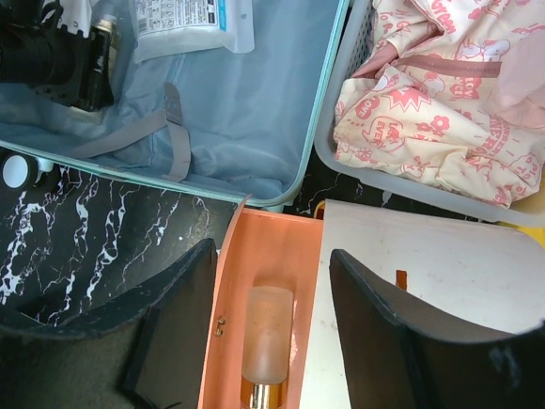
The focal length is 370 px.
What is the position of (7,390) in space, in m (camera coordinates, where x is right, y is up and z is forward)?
(-0.030, -0.021, 0.041)

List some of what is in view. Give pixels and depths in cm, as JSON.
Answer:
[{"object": "cream cylinder", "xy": [268, 337], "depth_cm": 27.8}]

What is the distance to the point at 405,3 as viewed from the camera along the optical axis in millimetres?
385

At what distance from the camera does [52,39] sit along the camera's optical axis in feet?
1.286

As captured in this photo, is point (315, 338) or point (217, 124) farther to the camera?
point (217, 124)

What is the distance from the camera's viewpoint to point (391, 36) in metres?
0.378

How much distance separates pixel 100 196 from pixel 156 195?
8.8cm

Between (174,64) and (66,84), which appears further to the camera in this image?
(174,64)

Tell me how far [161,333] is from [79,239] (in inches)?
20.58

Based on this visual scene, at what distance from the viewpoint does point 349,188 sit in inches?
19.30

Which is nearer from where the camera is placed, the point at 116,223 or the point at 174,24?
the point at 174,24

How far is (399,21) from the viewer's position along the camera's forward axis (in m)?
0.378

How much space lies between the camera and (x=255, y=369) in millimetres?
275

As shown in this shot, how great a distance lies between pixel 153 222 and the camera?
52.3cm

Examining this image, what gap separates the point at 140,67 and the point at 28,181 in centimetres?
22.0

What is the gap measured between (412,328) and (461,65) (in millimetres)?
411

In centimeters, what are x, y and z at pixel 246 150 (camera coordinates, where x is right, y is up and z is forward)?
(-3.4, 7.0, 48.4)

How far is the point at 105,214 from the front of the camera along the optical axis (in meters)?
0.534
